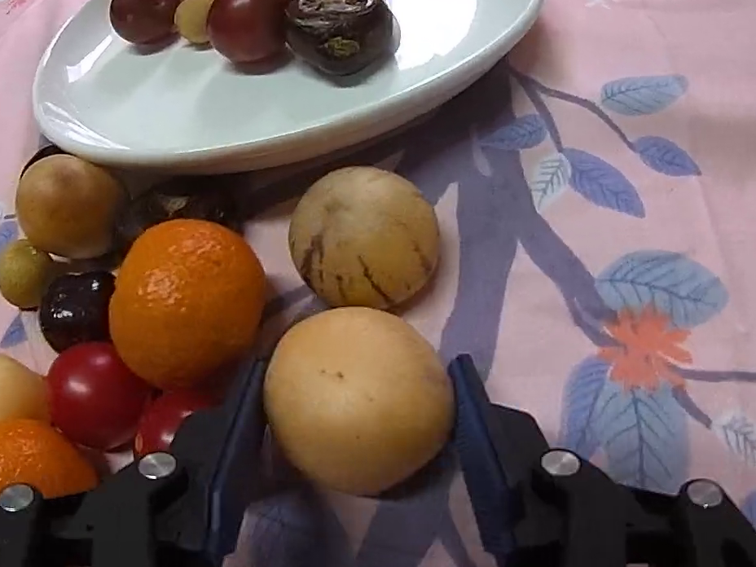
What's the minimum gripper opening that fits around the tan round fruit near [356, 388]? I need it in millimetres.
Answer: About 41mm.
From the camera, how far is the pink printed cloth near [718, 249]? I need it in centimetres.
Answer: About 13.3cm.
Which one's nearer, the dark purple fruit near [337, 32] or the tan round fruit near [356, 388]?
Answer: The tan round fruit.
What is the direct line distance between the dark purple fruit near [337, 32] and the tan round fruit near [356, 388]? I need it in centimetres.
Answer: About 13.9cm.
